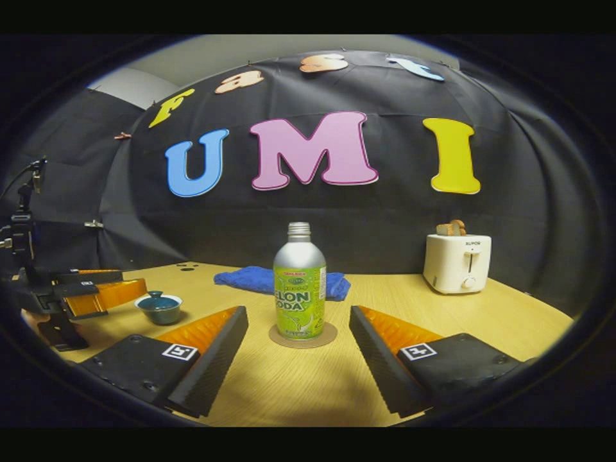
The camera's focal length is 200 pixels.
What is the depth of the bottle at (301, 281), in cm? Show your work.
True size: about 5.9 cm
Endpoints: (274, 281), (325, 281)
Apparent size = 325 - 274 = 51 px
Depth = focal length * true size / apparent size = 200 * 5.9 / 51 = 23.1 cm
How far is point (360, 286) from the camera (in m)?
0.456
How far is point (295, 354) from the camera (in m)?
0.205
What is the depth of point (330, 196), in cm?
52.4
